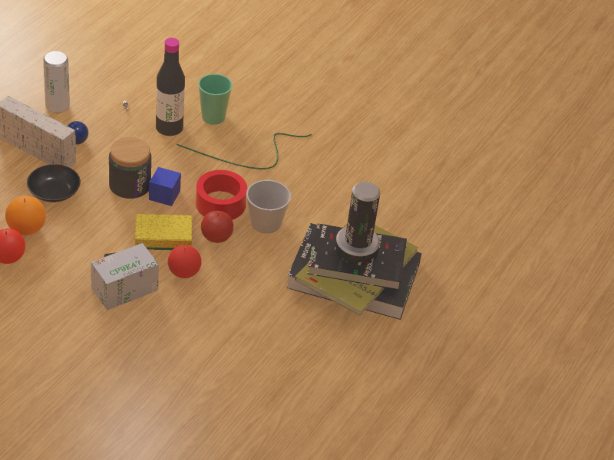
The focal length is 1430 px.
Query: I'd like the distance from the camera to the can at (362, 215).
Result: 2.69 metres
Query: I'd like the distance from the camera to the bottle at (170, 91).
Result: 3.02 metres
Query: I'd like the distance from the camera to the point at (585, 399).
Result: 2.68 metres
Query: I'd like the distance from the camera to the point at (113, 166).
Result: 2.90 metres
Query: I'd like the distance from the camera to the point at (123, 385).
Result: 2.60 metres
Query: I'd like the distance from the camera to the point at (41, 128).
Result: 2.95 metres
Query: What is the distance between the bottle at (170, 91) and the point at (585, 399), measured point to point?
Result: 1.07 metres
Query: Calculate the distance from the can at (362, 215) to the point at (288, 180).
Result: 0.38 metres
